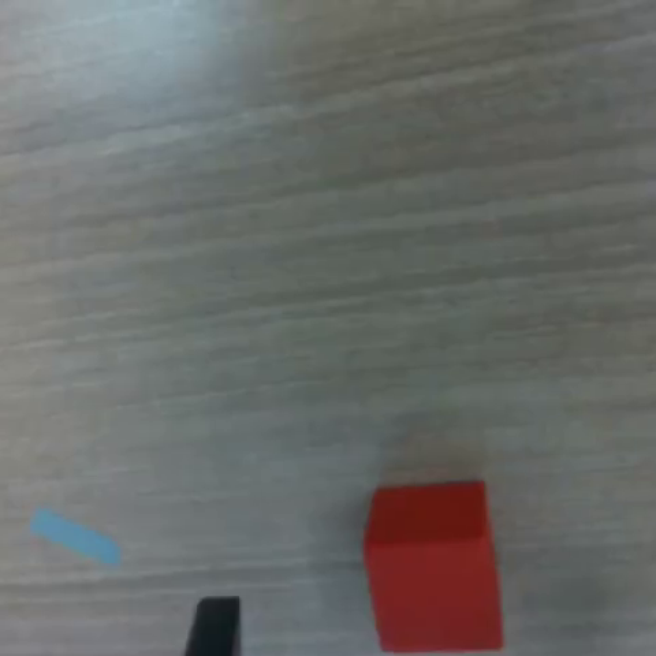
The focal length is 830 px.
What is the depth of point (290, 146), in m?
0.174
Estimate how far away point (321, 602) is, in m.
0.204
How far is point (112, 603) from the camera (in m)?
0.214
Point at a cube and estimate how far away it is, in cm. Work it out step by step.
Position in the image: (429, 550)
Endpoints: (367, 574), (496, 564)
Size in pixels = √((496 − 367)² + (574 − 564)²) = 129 px
Physical size ≈ 2.5 cm
Distance from the camera = focal length × physical size ÷ size in pixels = 830 × 2.5 ÷ 129 = 16.1 cm
